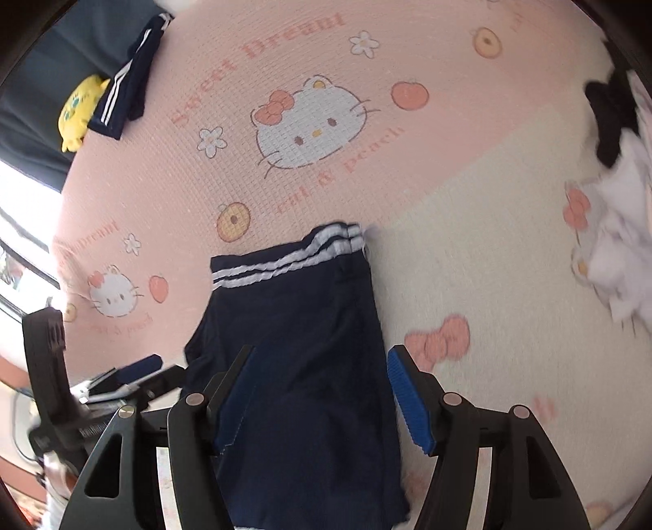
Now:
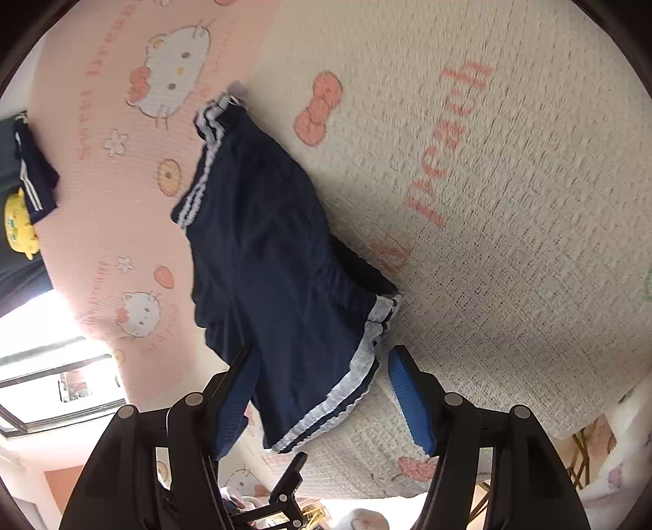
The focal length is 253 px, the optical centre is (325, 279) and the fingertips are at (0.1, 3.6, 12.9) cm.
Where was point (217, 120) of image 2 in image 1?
[339, 255]
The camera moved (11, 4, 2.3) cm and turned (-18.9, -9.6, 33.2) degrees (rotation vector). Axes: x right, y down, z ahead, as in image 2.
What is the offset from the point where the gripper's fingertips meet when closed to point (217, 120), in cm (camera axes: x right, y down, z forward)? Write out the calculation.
In image 1: (339, 255)
Lens distortion: too large to triangulate
Estimated depth ≈ 19.2 cm
Right of the camera ≈ -10.5 cm
Down from the camera ≈ -15.4 cm
From the fingertips = (right, down, depth) − fingertips = (-10.5, -15.4, 19.2) − (0.1, 3.6, 12.9) = (-10.6, -19.0, 6.3) cm
Between the fingers? no
